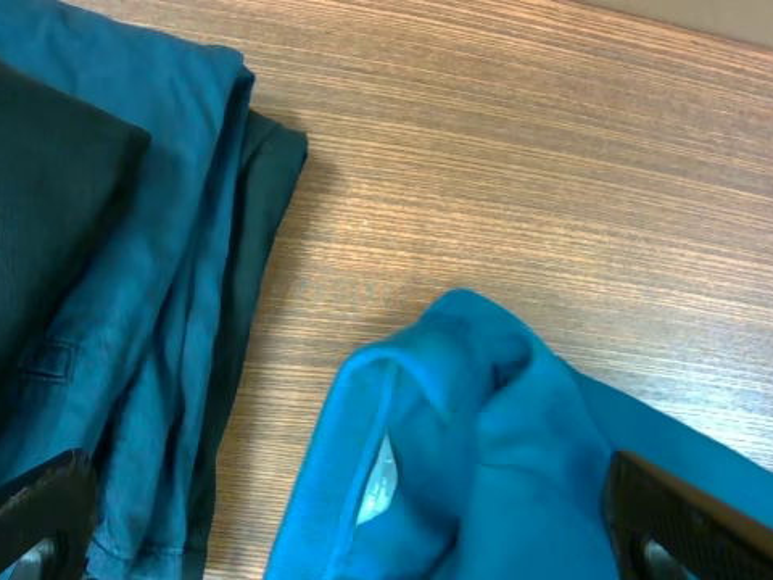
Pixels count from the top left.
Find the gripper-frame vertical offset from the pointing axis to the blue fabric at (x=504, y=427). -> Down 10.0 centimeters.
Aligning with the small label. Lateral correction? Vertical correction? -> Right 1.3 centimeters, down 12.3 centimeters.
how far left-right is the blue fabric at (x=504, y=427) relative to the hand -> Right 7.4 centimeters.
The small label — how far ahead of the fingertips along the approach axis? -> Roughly 11.2 centimeters.
